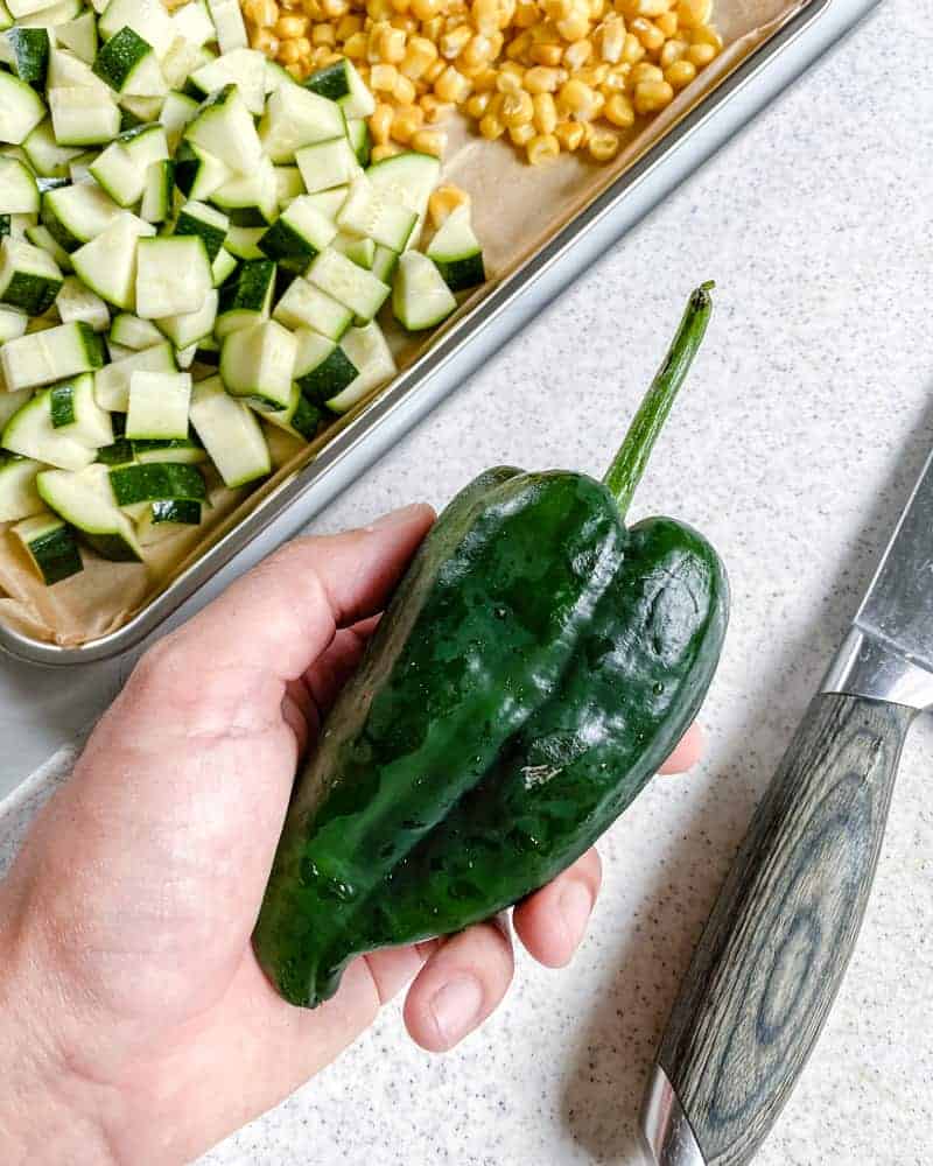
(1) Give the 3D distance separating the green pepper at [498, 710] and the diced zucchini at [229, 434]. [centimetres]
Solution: I'd say 13.6 cm.
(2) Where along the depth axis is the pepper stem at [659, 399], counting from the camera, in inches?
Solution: That's 13.6 in.
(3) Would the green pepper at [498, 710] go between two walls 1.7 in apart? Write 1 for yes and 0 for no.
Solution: 0
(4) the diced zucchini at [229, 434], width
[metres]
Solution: It's about 0.015 m across.
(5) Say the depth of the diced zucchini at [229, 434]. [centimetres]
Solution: 42.6 cm, roughly.
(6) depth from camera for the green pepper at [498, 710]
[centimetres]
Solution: The green pepper at [498, 710] sits about 32.4 cm away.
